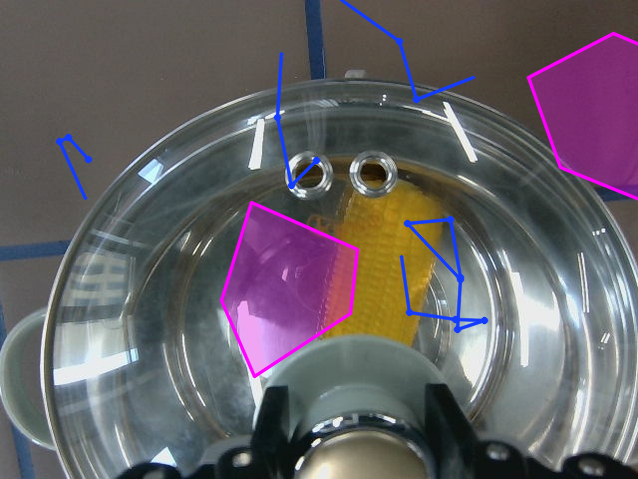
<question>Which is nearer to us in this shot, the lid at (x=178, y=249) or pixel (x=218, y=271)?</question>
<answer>the lid at (x=178, y=249)</answer>
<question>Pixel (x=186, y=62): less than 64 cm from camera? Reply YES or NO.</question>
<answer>YES</answer>
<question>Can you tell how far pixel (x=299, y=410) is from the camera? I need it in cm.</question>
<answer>roughly 14.9 cm</answer>
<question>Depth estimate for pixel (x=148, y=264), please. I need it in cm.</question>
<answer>roughly 20.2 cm</answer>
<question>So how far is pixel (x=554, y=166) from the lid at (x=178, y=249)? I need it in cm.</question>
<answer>roughly 16.6 cm</answer>
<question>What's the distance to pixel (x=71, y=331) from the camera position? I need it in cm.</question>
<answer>roughly 18.0 cm</answer>
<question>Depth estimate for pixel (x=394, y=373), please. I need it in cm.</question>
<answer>roughly 15.8 cm</answer>
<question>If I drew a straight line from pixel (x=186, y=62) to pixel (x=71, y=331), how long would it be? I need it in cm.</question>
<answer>roughly 19.1 cm</answer>
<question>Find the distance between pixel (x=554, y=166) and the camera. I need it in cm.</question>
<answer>roughly 18.6 cm</answer>
